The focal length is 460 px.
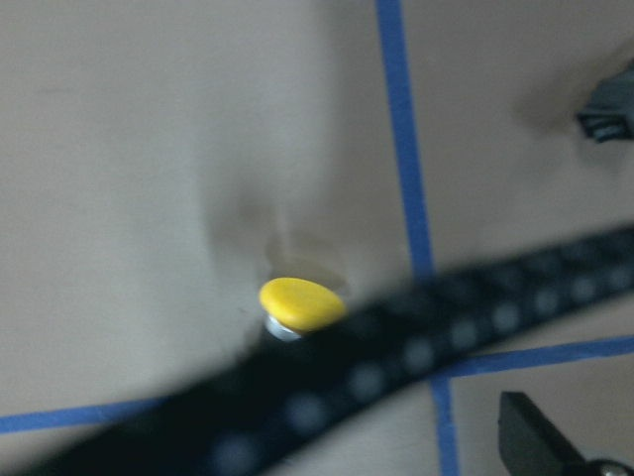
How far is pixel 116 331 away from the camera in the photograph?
222mm

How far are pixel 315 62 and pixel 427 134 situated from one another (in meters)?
0.056

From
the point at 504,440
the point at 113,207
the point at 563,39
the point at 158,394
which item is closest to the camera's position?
the point at 504,440

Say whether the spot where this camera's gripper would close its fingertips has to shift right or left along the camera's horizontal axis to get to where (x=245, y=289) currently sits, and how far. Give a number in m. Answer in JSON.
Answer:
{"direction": "left", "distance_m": 0.047}

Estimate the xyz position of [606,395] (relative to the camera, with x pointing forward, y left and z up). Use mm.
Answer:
(222, -139, -75)

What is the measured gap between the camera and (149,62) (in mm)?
192

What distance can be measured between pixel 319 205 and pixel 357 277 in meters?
0.038

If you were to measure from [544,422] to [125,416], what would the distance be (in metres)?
0.197

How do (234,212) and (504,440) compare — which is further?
(234,212)

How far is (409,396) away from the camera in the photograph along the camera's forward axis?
227 mm

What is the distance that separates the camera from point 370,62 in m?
0.190

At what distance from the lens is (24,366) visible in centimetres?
22.8

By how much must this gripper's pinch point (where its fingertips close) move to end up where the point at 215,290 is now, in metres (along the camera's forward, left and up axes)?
(0.056, 0.061, 0.034)

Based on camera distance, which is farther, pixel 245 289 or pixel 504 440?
pixel 245 289

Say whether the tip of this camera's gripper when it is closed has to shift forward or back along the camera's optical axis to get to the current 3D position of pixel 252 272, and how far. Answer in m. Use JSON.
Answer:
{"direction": "forward", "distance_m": 0.053}

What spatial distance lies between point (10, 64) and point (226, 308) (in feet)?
0.458

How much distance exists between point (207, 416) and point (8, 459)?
18.5cm

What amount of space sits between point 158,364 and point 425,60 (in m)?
0.186

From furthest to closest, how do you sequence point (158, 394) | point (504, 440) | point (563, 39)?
point (158, 394) → point (563, 39) → point (504, 440)

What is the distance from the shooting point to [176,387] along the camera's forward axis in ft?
0.749

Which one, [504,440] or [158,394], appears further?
[158,394]

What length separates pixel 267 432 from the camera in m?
0.192

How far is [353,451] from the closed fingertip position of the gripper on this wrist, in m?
0.091

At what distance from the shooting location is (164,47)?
190 mm

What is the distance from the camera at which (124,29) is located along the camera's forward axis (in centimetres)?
18.9

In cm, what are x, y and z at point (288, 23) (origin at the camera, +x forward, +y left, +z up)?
(18.7, 1.3, 8.8)

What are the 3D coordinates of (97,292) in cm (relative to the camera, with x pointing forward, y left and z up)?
(21.7, 10.5, -2.5)
